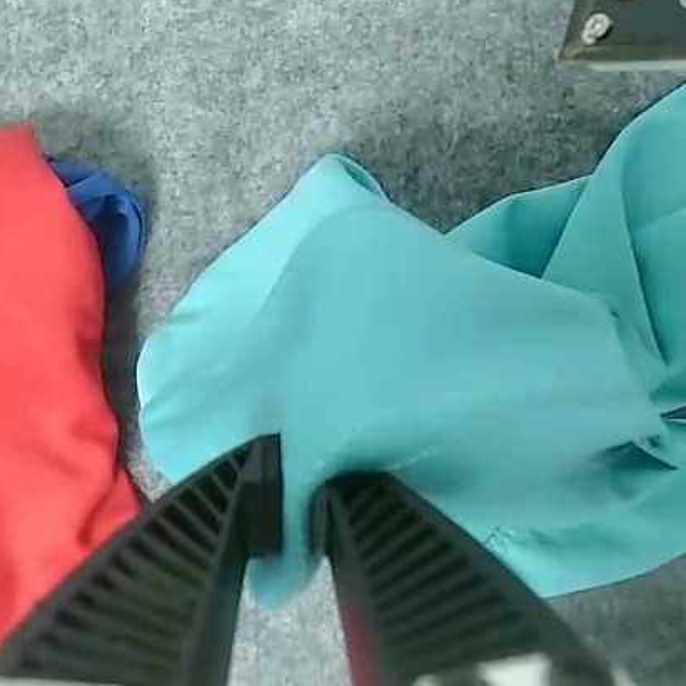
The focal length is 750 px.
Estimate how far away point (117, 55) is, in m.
0.261
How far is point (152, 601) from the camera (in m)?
0.090
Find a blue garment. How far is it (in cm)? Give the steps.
Location: (656, 326)
Edge pixels: (494, 208), (576, 590)
Size in the image = √((576 − 494)² + (590 − 208)²) = 391 px
True size ≈ 11.3 cm
Depth = focal length × true size ÷ size in the image = 750 × 11.3 ÷ 391 = 21.7 cm
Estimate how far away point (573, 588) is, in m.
0.219
